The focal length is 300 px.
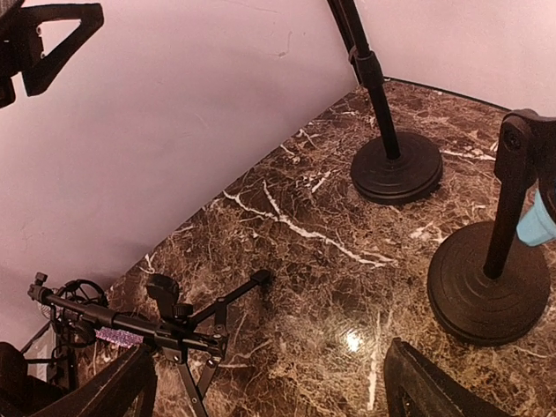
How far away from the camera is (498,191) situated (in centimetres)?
25.8

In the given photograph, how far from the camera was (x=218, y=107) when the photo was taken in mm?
461

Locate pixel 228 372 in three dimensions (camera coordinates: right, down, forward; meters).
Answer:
(-0.047, 0.158, 0.260)

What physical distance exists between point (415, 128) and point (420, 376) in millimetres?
372

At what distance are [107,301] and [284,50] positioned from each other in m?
0.504

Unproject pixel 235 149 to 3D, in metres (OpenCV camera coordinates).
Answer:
(-0.072, -0.101, 0.509)

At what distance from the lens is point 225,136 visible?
19.22 inches

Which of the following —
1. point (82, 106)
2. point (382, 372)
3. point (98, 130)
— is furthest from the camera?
point (98, 130)

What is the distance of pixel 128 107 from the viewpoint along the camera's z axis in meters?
0.386

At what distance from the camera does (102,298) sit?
399mm

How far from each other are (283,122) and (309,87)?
84mm

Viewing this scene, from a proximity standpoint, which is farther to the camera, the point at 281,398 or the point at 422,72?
the point at 422,72

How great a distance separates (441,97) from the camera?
0.393 m

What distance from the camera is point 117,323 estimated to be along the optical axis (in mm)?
234

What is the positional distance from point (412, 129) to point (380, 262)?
20.8cm

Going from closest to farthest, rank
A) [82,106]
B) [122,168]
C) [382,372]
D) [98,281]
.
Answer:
[382,372] → [82,106] → [122,168] → [98,281]

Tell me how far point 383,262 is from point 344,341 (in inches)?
3.29

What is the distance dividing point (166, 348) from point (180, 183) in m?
0.315

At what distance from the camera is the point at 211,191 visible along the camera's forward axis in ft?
1.702

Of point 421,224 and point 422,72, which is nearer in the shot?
point 421,224

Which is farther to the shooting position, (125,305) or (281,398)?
(125,305)

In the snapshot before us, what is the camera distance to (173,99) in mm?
416

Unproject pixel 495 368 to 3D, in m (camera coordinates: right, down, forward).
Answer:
(0.165, 0.120, 0.164)
